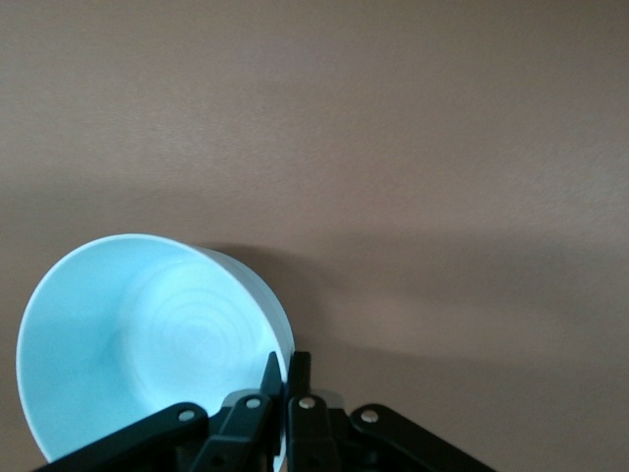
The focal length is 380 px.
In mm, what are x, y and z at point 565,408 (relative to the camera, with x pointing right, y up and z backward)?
(119, -82, -181)

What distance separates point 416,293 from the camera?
0.18m

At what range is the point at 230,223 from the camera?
0.18 m

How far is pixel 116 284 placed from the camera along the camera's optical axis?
0.16 m

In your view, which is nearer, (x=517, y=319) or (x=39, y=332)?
(x=39, y=332)

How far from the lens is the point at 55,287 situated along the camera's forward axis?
0.467ft

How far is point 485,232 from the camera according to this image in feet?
0.58

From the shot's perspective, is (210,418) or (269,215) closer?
(210,418)

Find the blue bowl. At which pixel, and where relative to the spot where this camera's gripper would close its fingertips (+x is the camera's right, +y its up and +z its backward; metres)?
(138, 343), offset (-0.073, 0.010, -0.014)

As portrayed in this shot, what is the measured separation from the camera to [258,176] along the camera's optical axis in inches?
7.16

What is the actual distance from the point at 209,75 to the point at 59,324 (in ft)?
0.42

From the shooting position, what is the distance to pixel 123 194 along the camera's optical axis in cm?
18.9

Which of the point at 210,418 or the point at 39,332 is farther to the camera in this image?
the point at 39,332

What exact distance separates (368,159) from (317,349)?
95mm

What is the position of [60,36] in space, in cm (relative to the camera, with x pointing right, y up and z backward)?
(-12.6, 9.9, -18.5)

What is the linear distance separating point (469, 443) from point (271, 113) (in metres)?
0.19

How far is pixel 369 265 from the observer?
0.18 m

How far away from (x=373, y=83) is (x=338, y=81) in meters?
0.02
